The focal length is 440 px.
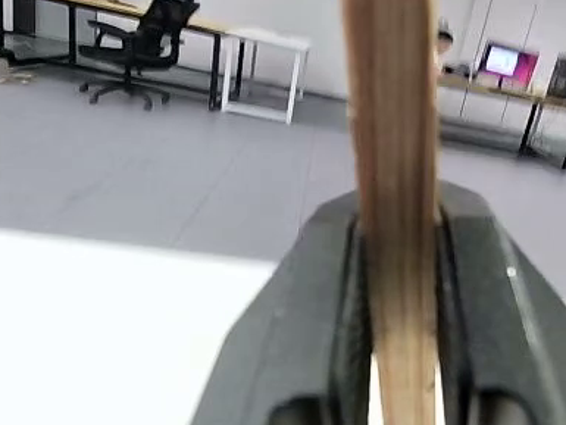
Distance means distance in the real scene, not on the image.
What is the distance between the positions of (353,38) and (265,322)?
0.042 meters

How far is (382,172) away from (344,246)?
0.048 feet

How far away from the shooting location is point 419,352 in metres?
0.085

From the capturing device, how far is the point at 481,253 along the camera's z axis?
0.065 meters

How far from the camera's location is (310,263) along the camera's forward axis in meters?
0.072

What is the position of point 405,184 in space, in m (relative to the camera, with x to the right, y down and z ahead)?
(0.019, -0.004, 0.067)

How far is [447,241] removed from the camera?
7.0 cm

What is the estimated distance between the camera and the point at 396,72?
6.1 cm

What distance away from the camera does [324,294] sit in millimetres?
65

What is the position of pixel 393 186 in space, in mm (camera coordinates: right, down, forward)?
(17, -4, 68)

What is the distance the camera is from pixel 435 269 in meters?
0.072

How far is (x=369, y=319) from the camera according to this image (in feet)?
0.265

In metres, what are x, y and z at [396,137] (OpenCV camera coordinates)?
(0.017, -0.011, 0.064)

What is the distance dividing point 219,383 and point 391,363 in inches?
1.56

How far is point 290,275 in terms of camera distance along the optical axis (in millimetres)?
71
